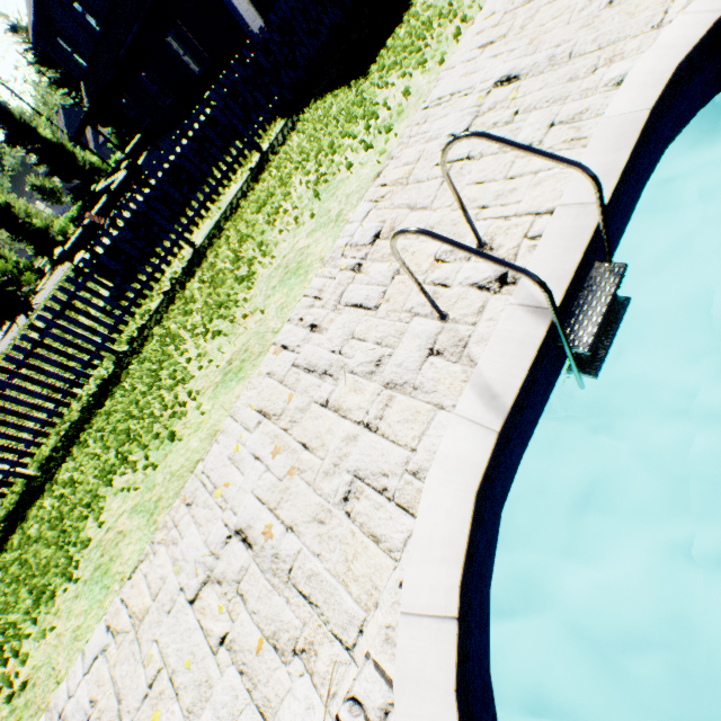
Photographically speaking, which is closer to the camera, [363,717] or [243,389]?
[363,717]

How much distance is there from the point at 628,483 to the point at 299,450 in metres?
3.32

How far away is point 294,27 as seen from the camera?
7918 millimetres

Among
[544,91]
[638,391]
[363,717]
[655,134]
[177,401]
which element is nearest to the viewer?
[363,717]

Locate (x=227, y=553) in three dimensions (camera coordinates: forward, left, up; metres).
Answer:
(2.91, 1.08, -1.56)

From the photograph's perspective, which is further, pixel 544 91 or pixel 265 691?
pixel 544 91

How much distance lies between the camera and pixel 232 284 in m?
5.52

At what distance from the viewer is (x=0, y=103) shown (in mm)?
24656

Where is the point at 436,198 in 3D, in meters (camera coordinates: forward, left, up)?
(3.49, -0.74, 1.57)

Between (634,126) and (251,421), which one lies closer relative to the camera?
(634,126)

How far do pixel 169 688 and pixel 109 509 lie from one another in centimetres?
254

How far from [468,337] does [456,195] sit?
97 centimetres

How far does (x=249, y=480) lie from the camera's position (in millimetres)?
3158

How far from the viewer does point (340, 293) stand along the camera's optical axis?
3.68 m

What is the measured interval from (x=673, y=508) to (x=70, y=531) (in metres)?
6.88

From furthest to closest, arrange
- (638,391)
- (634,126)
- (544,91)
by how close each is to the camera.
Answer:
1. (638,391)
2. (544,91)
3. (634,126)

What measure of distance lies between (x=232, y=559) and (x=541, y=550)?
2.73 meters

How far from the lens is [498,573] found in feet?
8.05

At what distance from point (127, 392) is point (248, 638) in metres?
4.74

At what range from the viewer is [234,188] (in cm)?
800

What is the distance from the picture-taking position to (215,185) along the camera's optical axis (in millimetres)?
7617

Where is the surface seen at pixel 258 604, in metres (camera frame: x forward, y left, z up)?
(2.51, 0.71, -1.70)

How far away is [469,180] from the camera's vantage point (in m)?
3.33
